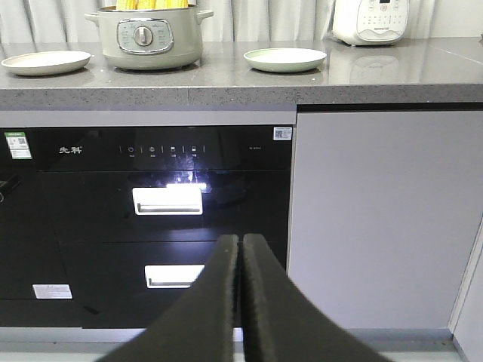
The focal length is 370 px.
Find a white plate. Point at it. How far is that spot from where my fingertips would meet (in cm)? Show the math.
Where the fingertips would meet: pixel (241, 262), depth ≈ 12.0 cm
White plate: pixel (281, 63), depth ≈ 85.6 cm
Ahead = object depth - fingertip depth = 85.6 - 12.0 = 73.6 cm
Right of the fingertips ≈ 9.1 cm
Down from the fingertips ≈ -27.3 cm
Total distance = √(ahead² + right² + down²) = √(73.6² + 9.1² + (-27.3)²) = 79.0 cm
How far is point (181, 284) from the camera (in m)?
1.070
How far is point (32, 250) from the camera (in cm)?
101.9
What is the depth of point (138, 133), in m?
0.843
